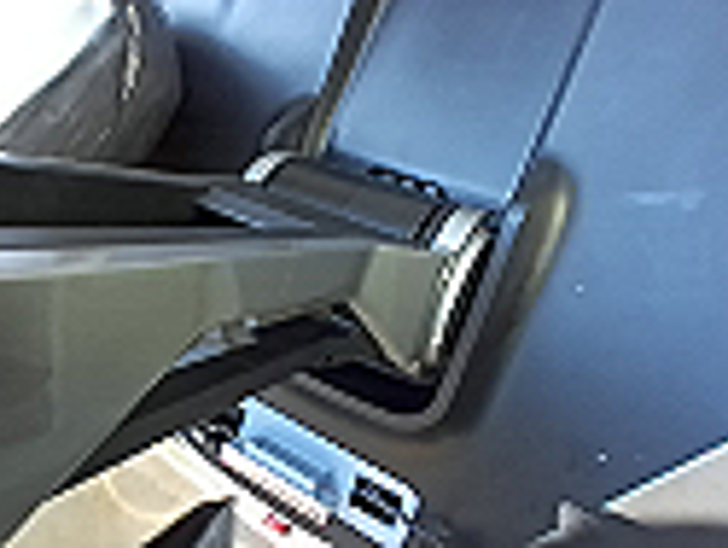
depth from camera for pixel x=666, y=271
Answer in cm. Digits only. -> 37.3
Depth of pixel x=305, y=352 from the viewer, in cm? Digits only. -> 27.3
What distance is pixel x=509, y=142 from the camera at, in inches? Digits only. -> 16.5
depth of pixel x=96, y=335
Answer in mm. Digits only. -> 126
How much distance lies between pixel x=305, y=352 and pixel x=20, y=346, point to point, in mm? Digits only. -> 177
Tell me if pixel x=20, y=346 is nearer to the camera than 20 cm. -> yes
